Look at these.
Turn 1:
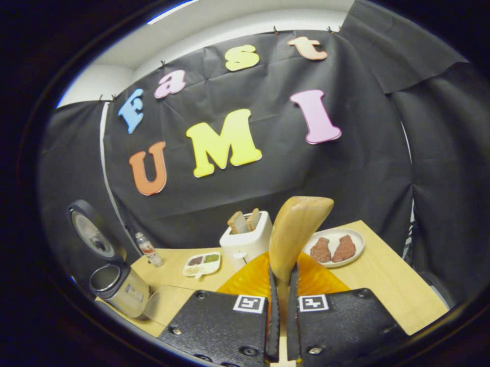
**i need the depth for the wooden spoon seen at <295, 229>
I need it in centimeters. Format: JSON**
{"value_cm": 9}

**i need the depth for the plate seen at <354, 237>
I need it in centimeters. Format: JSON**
{"value_cm": 41}

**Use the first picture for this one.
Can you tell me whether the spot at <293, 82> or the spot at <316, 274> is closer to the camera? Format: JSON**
{"value": "spot at <316, 274>"}

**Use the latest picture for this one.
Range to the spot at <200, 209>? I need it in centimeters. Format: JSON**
{"value_cm": 80}

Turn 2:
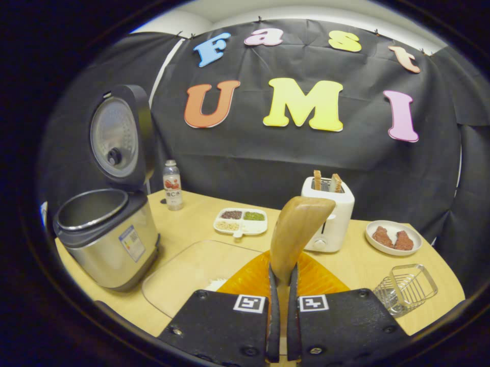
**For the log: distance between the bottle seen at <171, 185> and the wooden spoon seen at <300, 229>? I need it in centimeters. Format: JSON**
{"value_cm": 54}

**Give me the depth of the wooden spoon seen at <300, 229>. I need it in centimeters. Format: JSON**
{"value_cm": 8}

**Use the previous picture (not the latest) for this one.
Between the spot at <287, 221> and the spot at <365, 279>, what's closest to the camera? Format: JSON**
{"value": "spot at <287, 221>"}

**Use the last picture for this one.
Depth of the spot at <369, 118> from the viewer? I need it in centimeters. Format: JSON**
{"value_cm": 50}

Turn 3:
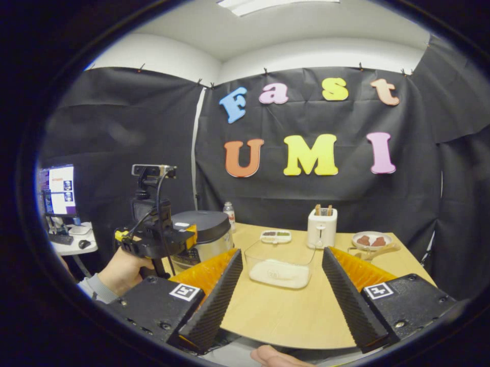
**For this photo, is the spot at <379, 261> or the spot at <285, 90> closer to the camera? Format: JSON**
{"value": "spot at <379, 261>"}

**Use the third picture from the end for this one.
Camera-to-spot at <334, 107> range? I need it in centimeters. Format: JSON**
{"value_cm": 59}

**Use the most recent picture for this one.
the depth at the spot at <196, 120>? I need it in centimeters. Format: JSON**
{"value_cm": 134}

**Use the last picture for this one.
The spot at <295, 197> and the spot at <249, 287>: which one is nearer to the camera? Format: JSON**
{"value": "spot at <249, 287>"}

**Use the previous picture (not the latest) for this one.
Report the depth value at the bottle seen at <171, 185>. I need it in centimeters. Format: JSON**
{"value_cm": 54}

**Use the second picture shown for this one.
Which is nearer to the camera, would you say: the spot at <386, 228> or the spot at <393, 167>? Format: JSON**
{"value": "spot at <386, 228>"}

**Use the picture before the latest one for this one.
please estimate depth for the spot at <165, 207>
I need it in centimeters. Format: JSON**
{"value_cm": 60}

